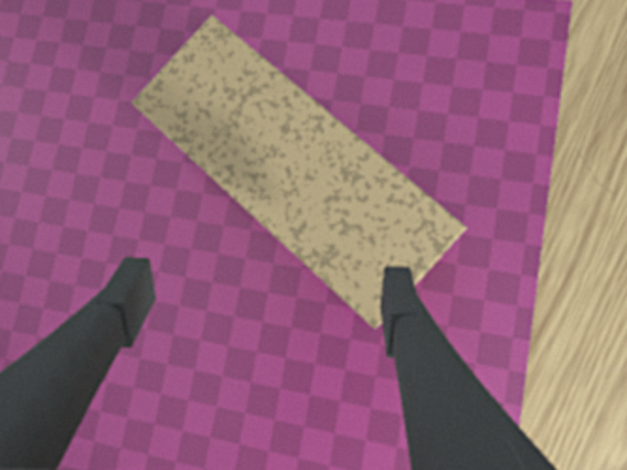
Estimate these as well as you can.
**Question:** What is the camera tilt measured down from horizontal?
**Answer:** about 79 deg

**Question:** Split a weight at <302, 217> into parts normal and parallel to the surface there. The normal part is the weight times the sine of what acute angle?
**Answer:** about 90 deg

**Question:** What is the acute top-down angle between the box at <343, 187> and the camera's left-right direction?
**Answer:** about 43 deg

